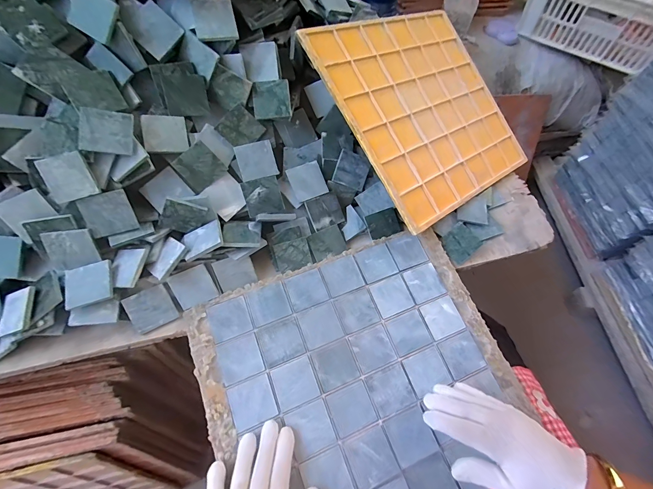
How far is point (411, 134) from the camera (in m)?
0.492
